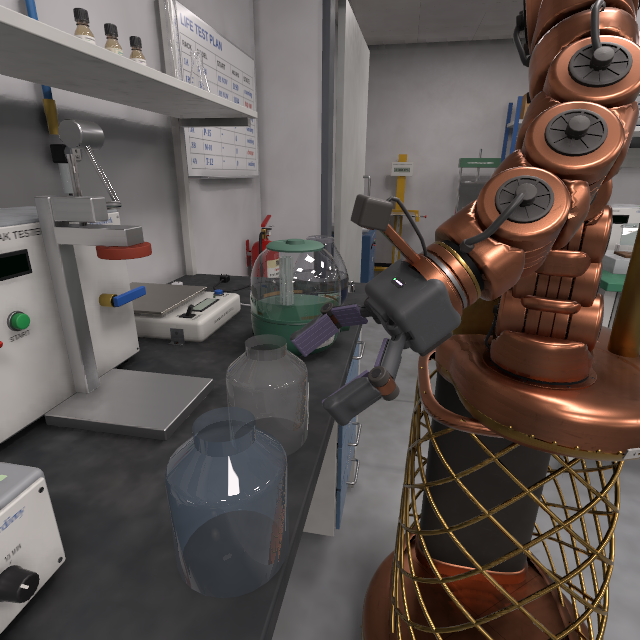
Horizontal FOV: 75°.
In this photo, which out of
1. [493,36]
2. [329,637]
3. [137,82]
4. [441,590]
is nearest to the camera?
[137,82]

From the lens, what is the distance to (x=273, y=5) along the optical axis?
6.623 ft

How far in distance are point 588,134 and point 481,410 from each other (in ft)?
1.612

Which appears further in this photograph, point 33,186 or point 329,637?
point 329,637

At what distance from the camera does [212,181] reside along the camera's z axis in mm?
1742

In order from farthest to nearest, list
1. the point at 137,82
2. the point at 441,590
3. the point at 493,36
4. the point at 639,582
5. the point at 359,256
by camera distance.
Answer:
1. the point at 493,36
2. the point at 359,256
3. the point at 639,582
4. the point at 441,590
5. the point at 137,82

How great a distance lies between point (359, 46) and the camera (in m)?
2.544

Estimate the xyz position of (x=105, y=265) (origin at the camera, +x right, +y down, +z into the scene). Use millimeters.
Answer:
(-378, -96, 728)

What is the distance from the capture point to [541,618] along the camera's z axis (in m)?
1.012

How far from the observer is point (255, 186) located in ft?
7.378

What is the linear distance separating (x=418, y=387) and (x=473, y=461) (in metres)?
0.247

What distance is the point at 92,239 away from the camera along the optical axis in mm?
574

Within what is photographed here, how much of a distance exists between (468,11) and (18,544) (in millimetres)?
4884

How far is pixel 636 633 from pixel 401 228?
4596 millimetres

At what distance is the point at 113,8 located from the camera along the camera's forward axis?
1103 millimetres

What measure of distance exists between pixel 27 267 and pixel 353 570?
1.291m

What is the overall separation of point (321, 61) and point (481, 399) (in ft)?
6.505

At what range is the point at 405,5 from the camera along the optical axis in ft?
12.090

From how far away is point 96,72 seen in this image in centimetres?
73.9

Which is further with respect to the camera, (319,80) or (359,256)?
(359,256)

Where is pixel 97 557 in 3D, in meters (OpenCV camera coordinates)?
(-0.222, 0.237, 0.412)

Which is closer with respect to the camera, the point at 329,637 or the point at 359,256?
the point at 329,637

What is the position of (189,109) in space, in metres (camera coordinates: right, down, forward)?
(-0.368, -0.593, 1.165)
